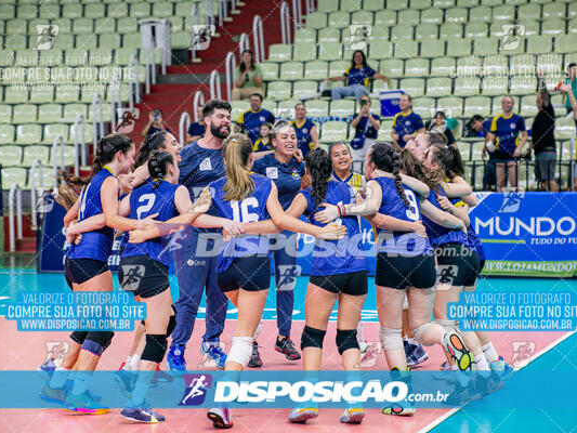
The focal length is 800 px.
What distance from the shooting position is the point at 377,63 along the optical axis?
1625 centimetres

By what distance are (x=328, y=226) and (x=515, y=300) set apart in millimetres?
5140

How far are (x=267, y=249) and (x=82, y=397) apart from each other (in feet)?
5.16

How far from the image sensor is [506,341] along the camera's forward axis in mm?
7635

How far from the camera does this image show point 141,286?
5123 mm

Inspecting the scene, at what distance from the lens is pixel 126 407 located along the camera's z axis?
506cm

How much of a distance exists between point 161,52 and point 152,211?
1383 centimetres

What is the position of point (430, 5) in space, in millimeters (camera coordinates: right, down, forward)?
(3124, -4639, 17579)

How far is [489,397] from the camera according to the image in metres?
5.68

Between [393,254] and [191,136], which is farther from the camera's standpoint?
[191,136]

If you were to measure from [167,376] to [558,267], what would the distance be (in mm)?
7217

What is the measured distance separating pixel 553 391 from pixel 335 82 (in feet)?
36.4

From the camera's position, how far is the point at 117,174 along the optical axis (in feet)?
18.5

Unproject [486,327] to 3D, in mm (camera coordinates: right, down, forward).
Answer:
(2058, 1153, 8284)

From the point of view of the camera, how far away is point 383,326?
17.5ft

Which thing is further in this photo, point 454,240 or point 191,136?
point 191,136

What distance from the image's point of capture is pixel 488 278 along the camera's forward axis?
1193 cm

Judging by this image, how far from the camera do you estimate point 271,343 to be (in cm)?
781

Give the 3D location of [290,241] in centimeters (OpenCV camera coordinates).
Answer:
(2, 22, 681)

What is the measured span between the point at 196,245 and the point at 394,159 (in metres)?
1.89

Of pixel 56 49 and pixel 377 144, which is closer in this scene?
pixel 377 144

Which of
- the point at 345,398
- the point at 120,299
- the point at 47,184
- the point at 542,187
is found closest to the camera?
the point at 345,398

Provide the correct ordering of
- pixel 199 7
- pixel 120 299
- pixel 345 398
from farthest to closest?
pixel 199 7, pixel 120 299, pixel 345 398
